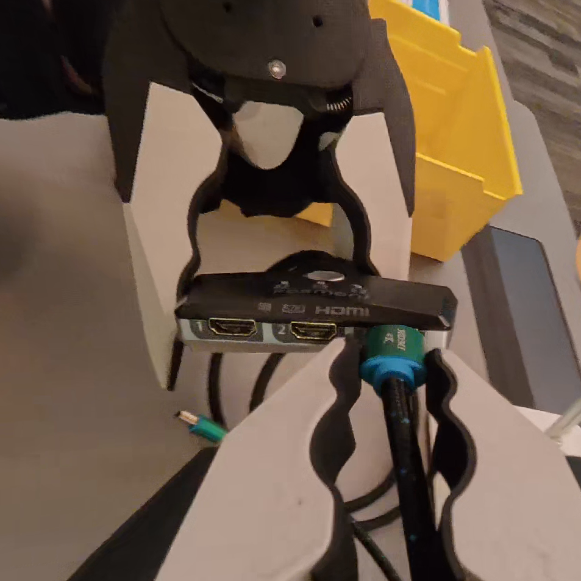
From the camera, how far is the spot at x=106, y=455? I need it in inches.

11.6

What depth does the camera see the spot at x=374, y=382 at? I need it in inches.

5.1

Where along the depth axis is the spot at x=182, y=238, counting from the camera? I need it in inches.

7.5

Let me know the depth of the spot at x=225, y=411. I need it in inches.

13.0

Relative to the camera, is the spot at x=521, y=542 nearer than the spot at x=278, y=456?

yes

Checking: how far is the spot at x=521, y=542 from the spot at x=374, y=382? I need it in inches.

2.7

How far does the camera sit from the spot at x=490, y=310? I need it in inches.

18.1

